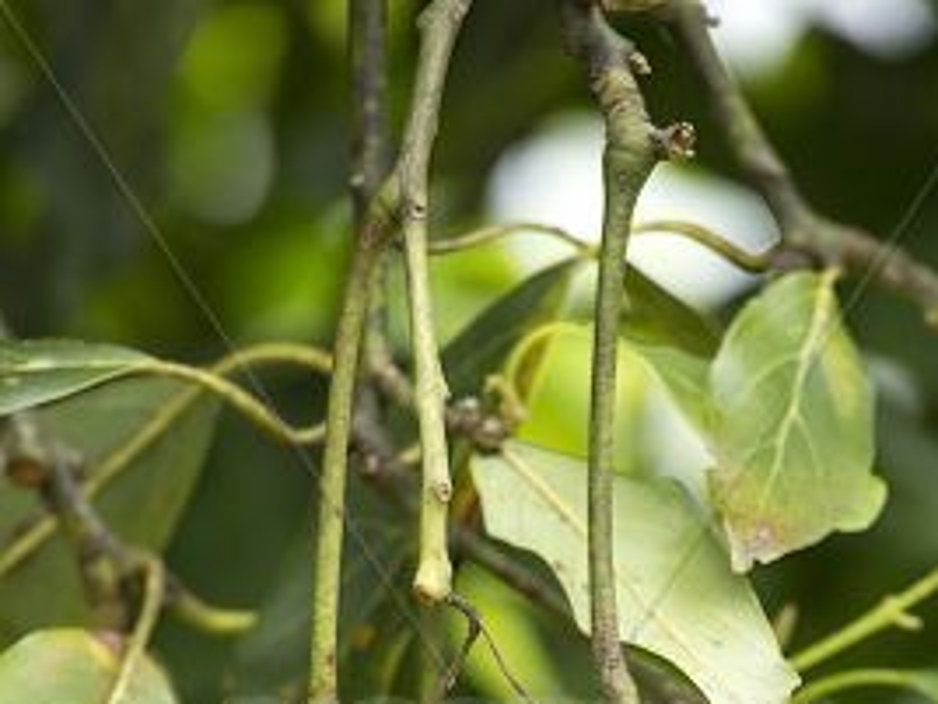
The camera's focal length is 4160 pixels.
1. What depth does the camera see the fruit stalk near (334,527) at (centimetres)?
90.4 cm
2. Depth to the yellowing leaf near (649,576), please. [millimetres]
967 mm
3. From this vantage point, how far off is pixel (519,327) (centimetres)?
110.6 cm
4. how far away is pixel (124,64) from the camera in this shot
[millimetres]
1315 mm
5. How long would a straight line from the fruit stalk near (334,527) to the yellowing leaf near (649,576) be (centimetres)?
9.5 cm
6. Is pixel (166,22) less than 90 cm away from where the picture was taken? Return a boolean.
false
